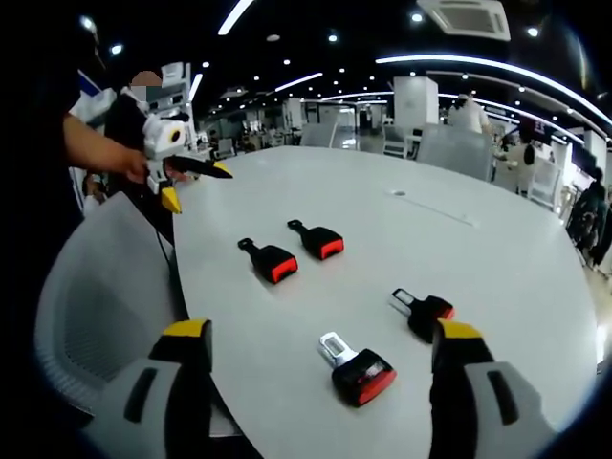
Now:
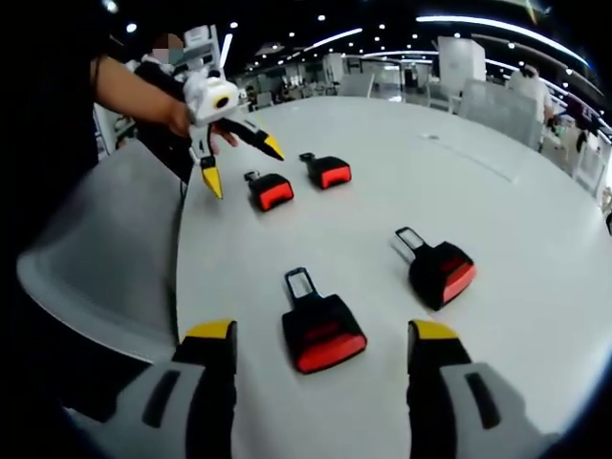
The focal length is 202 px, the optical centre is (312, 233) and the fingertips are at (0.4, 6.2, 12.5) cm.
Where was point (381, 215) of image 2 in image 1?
[374, 278]
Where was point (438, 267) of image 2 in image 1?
[430, 315]
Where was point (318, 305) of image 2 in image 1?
[357, 358]
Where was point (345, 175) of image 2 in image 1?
[339, 246]
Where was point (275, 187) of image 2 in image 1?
[283, 263]
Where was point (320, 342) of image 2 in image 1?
[368, 381]
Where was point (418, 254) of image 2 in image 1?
[412, 308]
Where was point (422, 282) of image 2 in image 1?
[420, 328]
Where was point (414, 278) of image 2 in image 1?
[413, 326]
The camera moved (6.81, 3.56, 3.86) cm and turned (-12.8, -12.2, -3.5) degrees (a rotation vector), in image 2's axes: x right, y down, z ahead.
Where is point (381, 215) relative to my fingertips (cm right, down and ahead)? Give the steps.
Match in image 1: (374, 278)
Lens distortion: small
Corrected for the turn = (374, 278) rotated by (12.8, 12.2, 3.5) degrees = (421, 239)
Shift in x = 421 − 381 = 40 px
Pixels from centre = 421 − 312 = 109 px
Depth = (focal length × move right − pixels from centre × move ahead) / shift = (202 × 6.81 − 109 × 3.86) / 40 = (1375.62 − 420.74) / 40 = 954.88 / 40 = 23.9 cm
Right of the camera ≈ 8.5 cm
Down from the camera ≈ -2.2 cm
Offset = (right, down, depth) − fingertips = (8.5, -2.2, 23.9) − (0.4, 6.2, 12.5) = (8.1, -8.4, 11.4) cm
Between the fingers? no
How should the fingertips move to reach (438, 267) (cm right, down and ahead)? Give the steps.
Match in image 1: (430, 315)
Lens distortion: too large to triangulate
Depth ≈ 13.2 cm
Right of the camera ≈ 9.7 cm
Down from the camera ≈ 2.6 cm
Offset = (right, down, depth) − fingertips = (9.7, 2.6, 13.2) − (0.4, 6.2, 12.5) = (9.3, -3.6, 0.7) cm
Between the fingers? no
